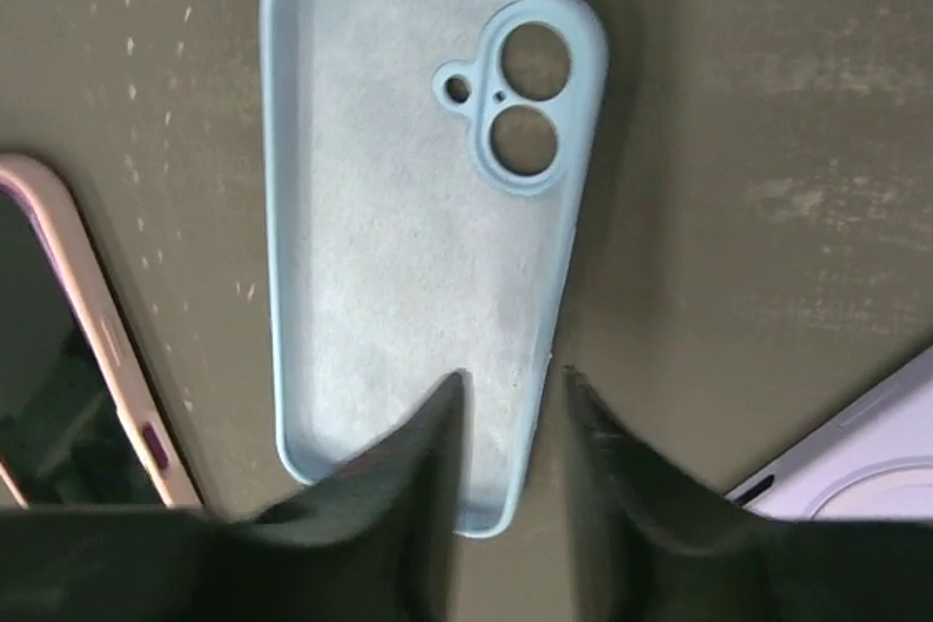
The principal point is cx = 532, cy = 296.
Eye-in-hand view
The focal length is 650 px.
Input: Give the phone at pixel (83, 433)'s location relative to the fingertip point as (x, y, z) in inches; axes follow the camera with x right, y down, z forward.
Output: (-5.8, 1.0, 2.7)
